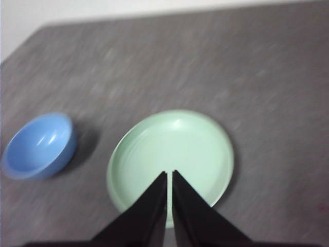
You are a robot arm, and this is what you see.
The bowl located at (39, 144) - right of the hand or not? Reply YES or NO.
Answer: NO
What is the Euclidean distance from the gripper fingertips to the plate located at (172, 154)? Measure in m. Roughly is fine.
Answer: Roughly 0.28 m
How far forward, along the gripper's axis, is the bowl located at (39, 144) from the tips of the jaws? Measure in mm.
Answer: Roughly 323 mm
